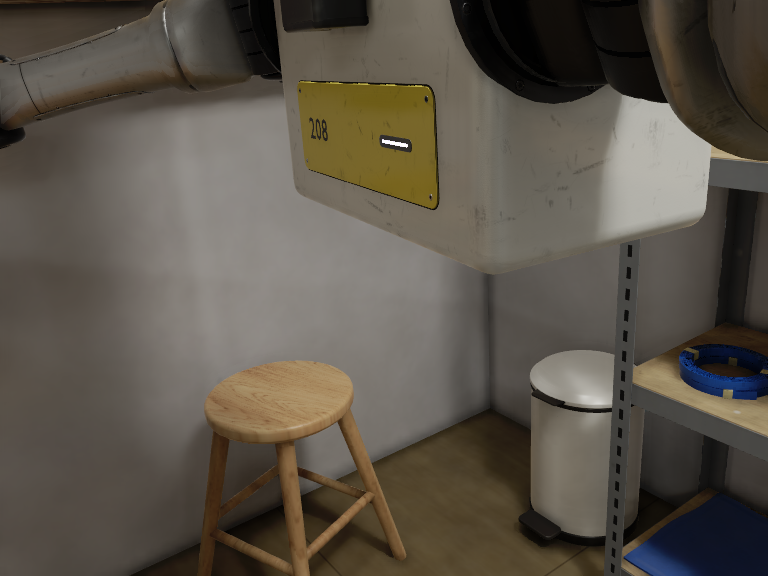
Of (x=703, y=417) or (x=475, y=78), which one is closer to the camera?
(x=475, y=78)

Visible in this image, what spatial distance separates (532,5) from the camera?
0.321 m

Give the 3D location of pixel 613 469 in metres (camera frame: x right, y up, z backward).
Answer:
(0.425, -0.336, -1.274)

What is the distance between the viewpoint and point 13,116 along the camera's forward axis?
70.2 centimetres

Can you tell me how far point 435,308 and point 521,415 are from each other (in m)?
0.427

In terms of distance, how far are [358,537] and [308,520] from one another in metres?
0.144

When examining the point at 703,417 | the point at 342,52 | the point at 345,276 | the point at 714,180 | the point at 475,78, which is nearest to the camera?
the point at 475,78

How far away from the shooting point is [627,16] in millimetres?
255

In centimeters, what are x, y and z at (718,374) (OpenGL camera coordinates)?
(58.3, -15.1, -119.7)

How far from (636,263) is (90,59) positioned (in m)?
0.850

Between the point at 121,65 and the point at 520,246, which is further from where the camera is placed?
the point at 121,65

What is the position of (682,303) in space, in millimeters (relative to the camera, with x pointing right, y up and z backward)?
(644, -33, -1482)

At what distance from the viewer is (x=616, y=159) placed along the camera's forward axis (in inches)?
15.27

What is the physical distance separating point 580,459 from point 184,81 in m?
1.146

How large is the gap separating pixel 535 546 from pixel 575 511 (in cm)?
12.4

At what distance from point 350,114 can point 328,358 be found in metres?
1.284

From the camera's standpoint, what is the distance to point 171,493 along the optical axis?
155.0cm

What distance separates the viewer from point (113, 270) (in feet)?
4.456

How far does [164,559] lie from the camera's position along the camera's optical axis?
1.579 meters

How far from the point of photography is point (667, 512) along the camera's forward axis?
1.615 metres

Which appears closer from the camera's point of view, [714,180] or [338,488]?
[714,180]

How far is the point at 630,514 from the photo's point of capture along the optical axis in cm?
153.1

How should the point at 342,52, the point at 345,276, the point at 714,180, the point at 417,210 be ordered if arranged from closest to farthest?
the point at 417,210, the point at 342,52, the point at 714,180, the point at 345,276
